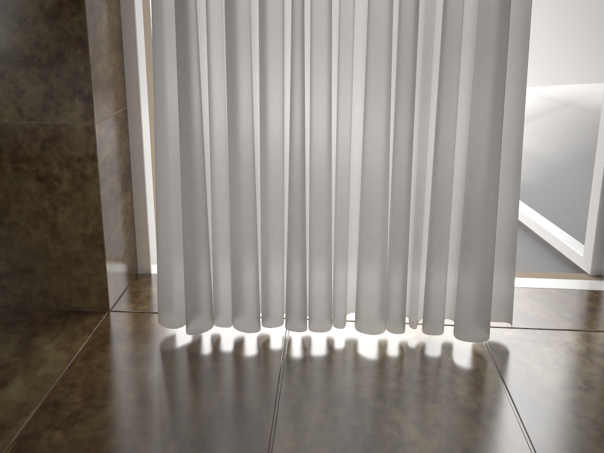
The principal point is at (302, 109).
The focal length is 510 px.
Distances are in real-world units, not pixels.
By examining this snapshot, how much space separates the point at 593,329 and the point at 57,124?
1.00m

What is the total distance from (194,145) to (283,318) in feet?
1.10

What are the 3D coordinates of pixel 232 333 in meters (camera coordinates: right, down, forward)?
(-0.12, 0.39, 0.88)

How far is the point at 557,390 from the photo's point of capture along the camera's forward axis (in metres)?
0.75

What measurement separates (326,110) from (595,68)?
25.8 inches

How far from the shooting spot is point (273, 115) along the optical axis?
0.79 meters

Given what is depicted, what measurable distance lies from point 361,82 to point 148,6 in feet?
1.82

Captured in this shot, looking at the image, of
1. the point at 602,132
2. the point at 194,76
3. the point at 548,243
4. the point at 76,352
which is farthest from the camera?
the point at 548,243

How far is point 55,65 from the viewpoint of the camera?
33.6 inches

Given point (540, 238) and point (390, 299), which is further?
point (540, 238)

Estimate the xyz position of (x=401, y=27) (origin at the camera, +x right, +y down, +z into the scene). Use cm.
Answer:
(15, -12, 76)

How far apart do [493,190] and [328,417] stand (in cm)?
40

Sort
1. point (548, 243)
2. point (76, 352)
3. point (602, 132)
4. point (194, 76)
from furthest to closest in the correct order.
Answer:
point (548, 243) → point (602, 132) → point (76, 352) → point (194, 76)

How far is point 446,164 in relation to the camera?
79 centimetres

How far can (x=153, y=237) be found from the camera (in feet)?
3.56

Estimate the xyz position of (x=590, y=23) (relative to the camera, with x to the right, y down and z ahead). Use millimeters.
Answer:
(614, -182, 1086)

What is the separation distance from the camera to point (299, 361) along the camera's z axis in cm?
81

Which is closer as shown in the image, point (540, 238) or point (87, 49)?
point (87, 49)

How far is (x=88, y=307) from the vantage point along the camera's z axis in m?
0.94

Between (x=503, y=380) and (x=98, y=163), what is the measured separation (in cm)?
74

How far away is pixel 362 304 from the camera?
0.84m

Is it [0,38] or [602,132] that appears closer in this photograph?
[0,38]

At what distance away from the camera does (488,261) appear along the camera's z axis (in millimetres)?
798
